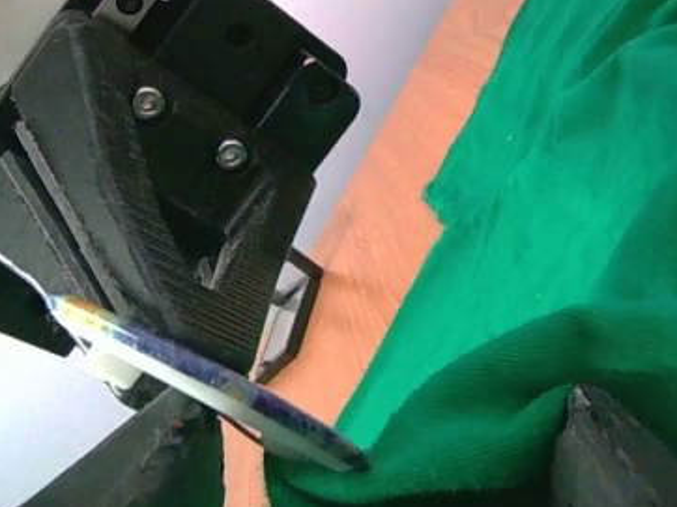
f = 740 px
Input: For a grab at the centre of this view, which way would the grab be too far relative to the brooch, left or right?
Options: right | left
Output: right
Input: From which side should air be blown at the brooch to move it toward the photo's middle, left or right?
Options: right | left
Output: left
